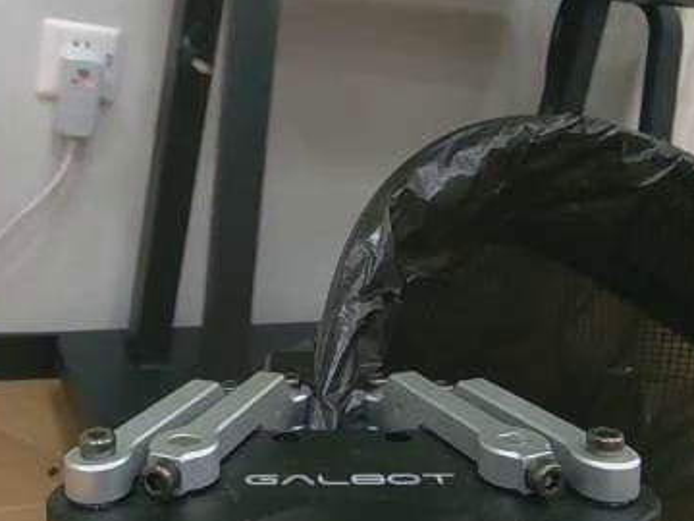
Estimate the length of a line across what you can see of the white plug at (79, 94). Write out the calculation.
Physical span ≈ 9.5 cm
Edge pixels: (73, 135), (86, 49)
Span in pixels = √((86 − 73)² + (135 − 49)²) = 87 px
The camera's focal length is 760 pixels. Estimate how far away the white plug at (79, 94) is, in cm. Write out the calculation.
Depth = focal length × physical span ÷ span in pixels = 760 × 9.5 ÷ 87 = 83.0 cm
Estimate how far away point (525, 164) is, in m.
0.25
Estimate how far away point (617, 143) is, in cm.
25.0
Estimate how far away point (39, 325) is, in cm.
92.3
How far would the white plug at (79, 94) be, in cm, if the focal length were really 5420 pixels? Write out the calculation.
Depth = focal length × physical span ÷ span in pixels = 5420 × 9.5 ÷ 87 = 591.8 cm
